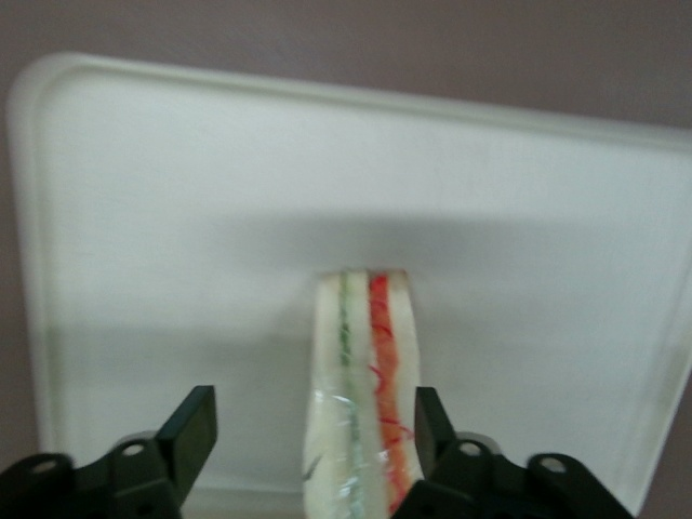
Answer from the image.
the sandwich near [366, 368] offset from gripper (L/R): right: 0.8in
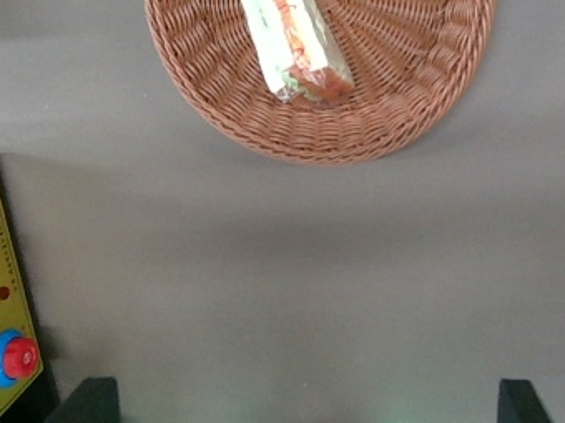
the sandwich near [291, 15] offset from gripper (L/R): left: 1.6in
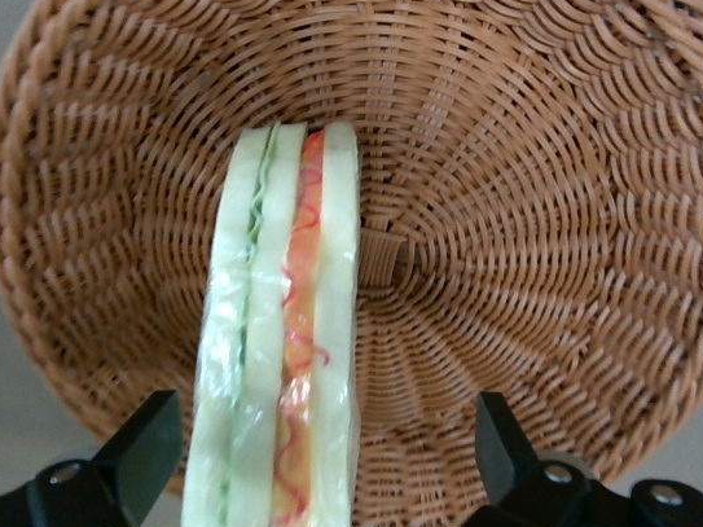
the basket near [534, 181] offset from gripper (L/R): right: 3.3in
